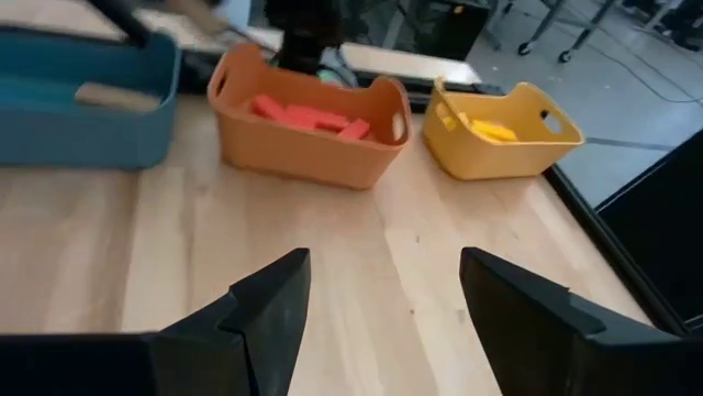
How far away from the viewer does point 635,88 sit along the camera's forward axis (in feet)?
11.847

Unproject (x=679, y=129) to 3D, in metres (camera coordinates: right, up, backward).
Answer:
(2.986, 0.645, -3.224)

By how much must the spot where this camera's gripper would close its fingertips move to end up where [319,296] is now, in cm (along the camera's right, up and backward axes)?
(-4.1, -6.6, -20.4)

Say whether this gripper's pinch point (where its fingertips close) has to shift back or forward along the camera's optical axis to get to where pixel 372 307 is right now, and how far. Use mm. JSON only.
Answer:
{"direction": "forward", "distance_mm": 212}

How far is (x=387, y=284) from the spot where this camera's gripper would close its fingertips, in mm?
241

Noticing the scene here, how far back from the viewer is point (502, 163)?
0.460m

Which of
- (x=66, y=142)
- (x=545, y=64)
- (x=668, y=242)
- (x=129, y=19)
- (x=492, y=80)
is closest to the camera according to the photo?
(x=66, y=142)

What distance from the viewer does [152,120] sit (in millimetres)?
299

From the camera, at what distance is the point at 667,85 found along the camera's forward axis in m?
3.955

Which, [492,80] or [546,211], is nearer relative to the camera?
[546,211]

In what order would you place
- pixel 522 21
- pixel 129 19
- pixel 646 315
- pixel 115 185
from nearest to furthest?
pixel 115 185, pixel 129 19, pixel 646 315, pixel 522 21

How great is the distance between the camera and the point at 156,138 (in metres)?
0.321

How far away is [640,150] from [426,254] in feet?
10.582

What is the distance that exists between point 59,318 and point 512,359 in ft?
0.976

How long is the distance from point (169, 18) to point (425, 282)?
0.517 meters

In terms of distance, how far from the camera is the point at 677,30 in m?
4.605

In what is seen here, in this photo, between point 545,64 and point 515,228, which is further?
point 545,64

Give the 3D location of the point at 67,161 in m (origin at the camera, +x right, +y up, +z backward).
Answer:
(-0.253, 0.034, -0.311)

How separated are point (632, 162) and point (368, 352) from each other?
3.058 m

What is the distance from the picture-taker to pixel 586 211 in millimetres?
486

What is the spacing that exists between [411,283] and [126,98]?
354 mm

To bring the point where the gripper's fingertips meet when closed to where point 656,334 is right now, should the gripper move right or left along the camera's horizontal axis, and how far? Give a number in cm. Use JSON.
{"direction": "right", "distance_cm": 4.0}

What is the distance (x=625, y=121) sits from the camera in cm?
301.1

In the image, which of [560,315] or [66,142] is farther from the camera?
[66,142]

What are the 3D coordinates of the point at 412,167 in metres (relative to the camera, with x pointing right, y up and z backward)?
(0.077, 0.042, -0.466)

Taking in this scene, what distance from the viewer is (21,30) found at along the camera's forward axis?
350 mm

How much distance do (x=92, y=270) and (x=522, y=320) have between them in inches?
12.21
